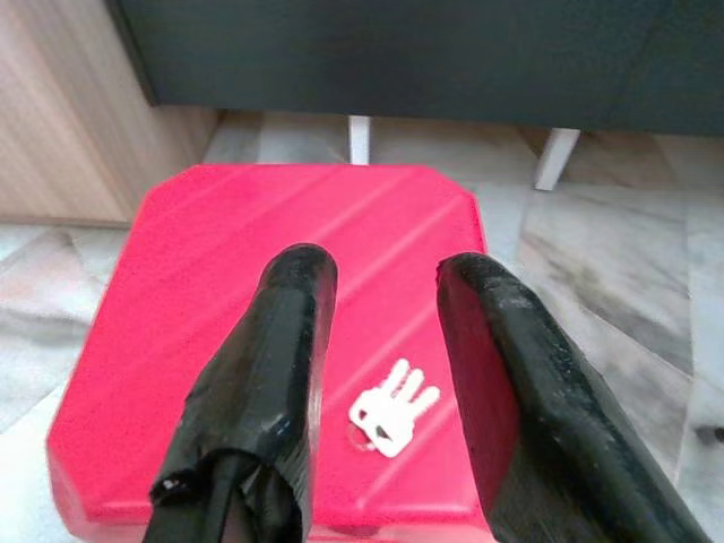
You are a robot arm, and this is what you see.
How far does the camera sit from the point at (532, 179)?
[a] 97.9 centimetres
[b] 67.4 centimetres
[c] 142.4 centimetres
[a] 97.9 centimetres
depth of the point at (235, 184)
[a] 17.4 centimetres
[b] 4.0 centimetres
[c] 36.0 centimetres
[d] 8.4 centimetres
[c] 36.0 centimetres
please estimate depth for the point at (643, 258)
[a] 40.5 centimetres
[b] 85.7 centimetres
[b] 85.7 centimetres
What's the distance to the point at (178, 236) from the camera position?
[a] 65.5 centimetres
[b] 32.7 centimetres
[b] 32.7 centimetres
How much farther away does the point at (235, 196) sit than the point at (138, 419)?
[a] 10.1 centimetres
[b] 6.9 centimetres
[c] 14.6 centimetres
[d] 4.8 centimetres
[a] 10.1 centimetres
Range to the point at (419, 508)?
[a] 11.3 centimetres
[b] 22.0 centimetres
[c] 43.0 centimetres
[b] 22.0 centimetres
